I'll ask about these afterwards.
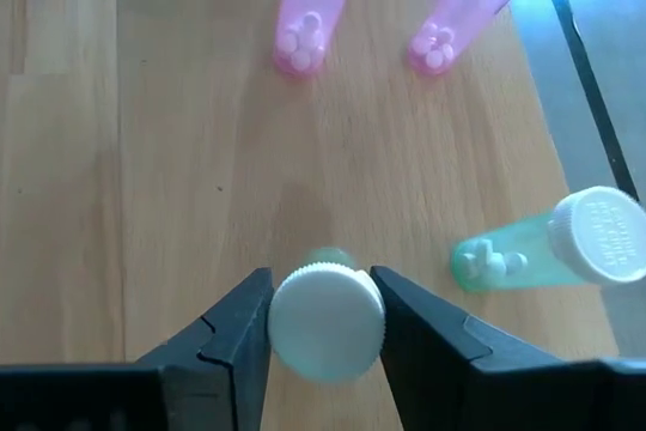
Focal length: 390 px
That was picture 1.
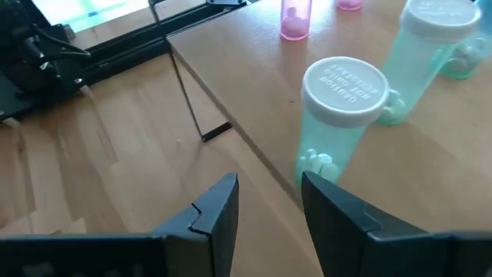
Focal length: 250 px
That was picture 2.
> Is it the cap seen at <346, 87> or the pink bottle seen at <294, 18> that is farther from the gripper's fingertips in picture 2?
The pink bottle
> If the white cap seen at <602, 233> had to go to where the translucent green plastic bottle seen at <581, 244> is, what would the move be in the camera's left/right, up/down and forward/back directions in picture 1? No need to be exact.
6 millimeters left, 3 millimeters down, 1 millimeter back
